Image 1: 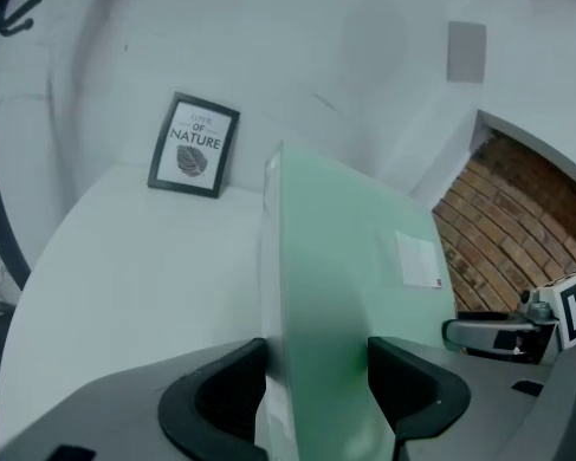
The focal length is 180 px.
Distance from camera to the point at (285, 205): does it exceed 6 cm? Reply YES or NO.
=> YES.
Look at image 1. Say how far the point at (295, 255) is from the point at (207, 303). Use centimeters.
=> About 18.0 cm.
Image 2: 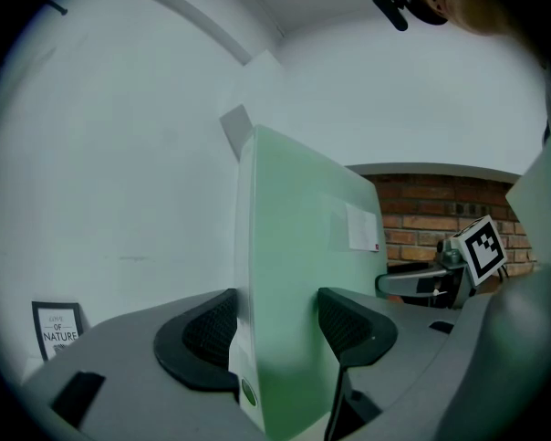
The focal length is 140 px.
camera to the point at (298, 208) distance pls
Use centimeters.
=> About 10.4 cm.
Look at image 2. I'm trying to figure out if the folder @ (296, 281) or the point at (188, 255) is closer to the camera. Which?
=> The folder @ (296, 281).
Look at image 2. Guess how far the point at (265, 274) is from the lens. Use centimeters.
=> About 8.2 cm.
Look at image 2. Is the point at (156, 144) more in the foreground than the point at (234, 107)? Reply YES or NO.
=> YES.
